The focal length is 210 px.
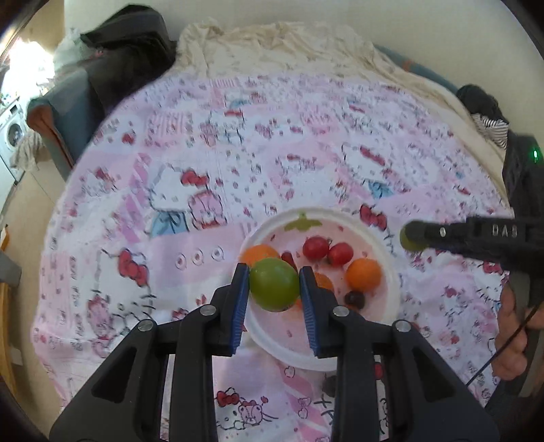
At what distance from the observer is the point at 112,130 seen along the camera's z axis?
0.879ft

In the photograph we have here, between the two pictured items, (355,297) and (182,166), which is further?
(182,166)

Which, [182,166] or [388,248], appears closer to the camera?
[388,248]

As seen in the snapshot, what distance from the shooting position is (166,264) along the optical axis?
211 mm

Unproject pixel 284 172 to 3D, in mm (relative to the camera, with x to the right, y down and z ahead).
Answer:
(17, -72, 324)

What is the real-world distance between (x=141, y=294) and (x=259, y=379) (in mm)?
153

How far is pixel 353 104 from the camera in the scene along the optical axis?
1.654 feet

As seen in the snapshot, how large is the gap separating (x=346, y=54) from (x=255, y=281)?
54.91 inches

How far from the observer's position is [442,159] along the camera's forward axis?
41.7 centimetres

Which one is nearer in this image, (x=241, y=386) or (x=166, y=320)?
(x=241, y=386)

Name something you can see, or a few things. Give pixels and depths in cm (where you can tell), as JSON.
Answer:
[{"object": "dark grape", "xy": [355, 299], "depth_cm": 21.8}, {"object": "washing machine", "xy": [12, 136]}, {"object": "white oval plate", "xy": [391, 306], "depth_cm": 20.5}, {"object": "round green fruit", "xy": [274, 288], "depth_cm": 11.2}]

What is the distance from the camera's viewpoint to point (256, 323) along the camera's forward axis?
0.187 m

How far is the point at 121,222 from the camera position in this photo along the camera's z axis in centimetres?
21.4

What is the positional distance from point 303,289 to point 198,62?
1.096 m

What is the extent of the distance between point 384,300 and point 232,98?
0.529m

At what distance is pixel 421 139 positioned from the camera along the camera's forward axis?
18.02 inches

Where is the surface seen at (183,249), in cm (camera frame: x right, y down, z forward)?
(-10.5, 3.6, 22.6)

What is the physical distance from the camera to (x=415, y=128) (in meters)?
0.497
